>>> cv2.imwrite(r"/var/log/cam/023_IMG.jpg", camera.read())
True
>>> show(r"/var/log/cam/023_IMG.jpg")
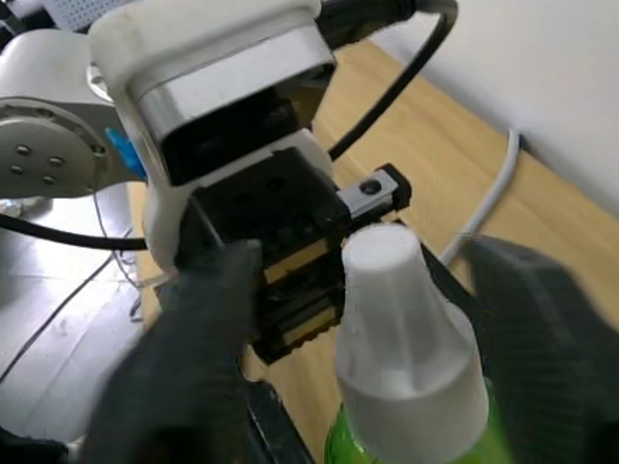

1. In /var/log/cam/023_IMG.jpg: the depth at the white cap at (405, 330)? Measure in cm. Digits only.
9.3
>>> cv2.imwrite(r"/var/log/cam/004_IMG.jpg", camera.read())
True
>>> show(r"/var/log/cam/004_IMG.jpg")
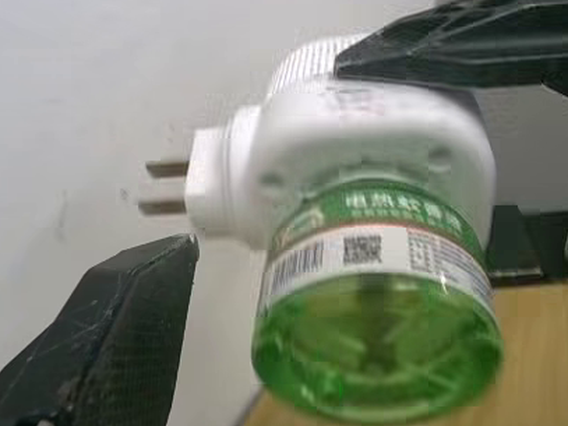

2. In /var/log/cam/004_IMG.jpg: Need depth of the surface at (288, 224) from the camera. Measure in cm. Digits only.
9.2
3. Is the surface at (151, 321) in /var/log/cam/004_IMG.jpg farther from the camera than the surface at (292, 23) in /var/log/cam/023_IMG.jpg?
no
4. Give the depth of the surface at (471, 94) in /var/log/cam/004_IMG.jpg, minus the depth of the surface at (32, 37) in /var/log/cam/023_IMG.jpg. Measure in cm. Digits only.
-12.3
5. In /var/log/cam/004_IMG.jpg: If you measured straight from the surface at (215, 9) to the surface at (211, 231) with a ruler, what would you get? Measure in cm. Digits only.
14.7
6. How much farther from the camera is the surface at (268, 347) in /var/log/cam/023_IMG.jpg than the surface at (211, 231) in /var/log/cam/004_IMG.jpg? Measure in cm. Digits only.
4.8
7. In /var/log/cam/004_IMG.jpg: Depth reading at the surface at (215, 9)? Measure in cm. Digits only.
22.9
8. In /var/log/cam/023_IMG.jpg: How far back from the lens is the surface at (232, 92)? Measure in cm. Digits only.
10.5
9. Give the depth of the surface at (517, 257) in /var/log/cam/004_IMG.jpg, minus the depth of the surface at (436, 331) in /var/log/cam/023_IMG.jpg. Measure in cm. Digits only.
4.0
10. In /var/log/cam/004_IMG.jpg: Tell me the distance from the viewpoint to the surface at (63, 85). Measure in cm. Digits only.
16.9
